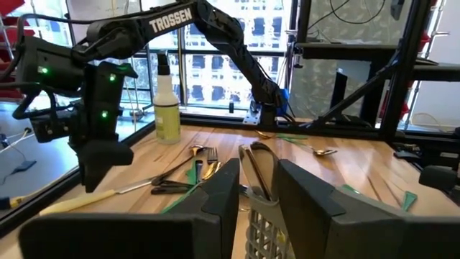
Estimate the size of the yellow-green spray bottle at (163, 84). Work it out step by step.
Real size ≈ 25.0 cm
Opposite edges: (161, 52), (169, 143)
Size in pixels = √((169 - 161)² + (143 - 52)²) = 91 px
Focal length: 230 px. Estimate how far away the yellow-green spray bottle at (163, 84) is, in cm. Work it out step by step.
Depth = focal length × real size / size in pixels = 230 × 25.0 / 91 = 63.2 cm
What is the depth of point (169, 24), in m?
0.420
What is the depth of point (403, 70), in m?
0.670
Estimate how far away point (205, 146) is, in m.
0.669
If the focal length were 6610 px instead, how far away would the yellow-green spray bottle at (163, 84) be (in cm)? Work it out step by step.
Depth = focal length × real size / size in pixels = 6610 × 25.0 / 91 = 1815.9 cm
